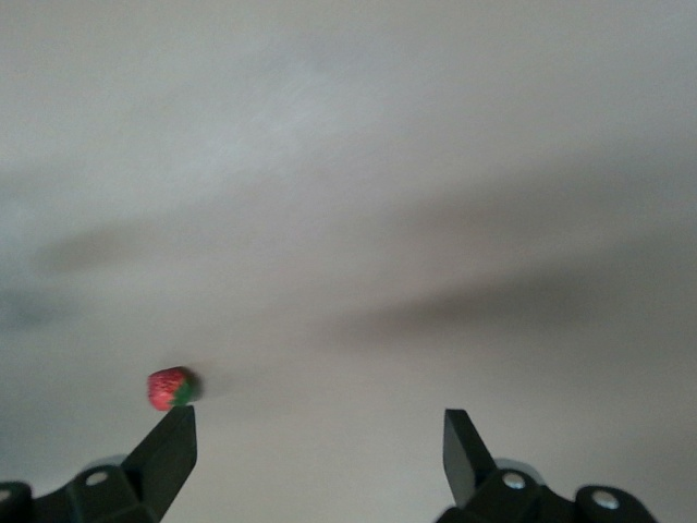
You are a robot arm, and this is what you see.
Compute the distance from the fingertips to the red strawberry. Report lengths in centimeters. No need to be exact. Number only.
21

